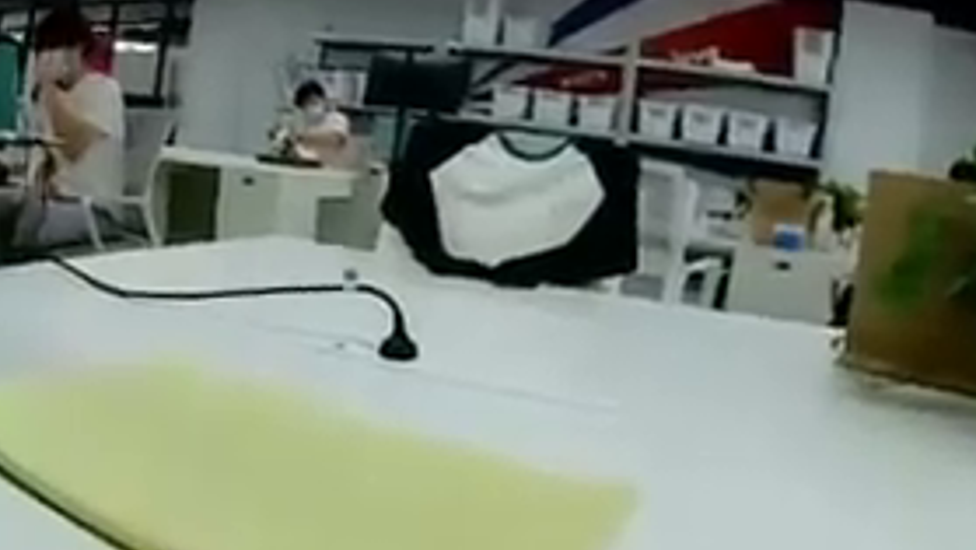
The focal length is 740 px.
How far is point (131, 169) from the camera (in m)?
2.348
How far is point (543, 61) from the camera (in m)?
5.276
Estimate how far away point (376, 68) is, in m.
4.092
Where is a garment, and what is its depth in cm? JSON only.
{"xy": [498, 208], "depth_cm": 131.2}
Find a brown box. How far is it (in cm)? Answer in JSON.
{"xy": [939, 341], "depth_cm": 81.6}
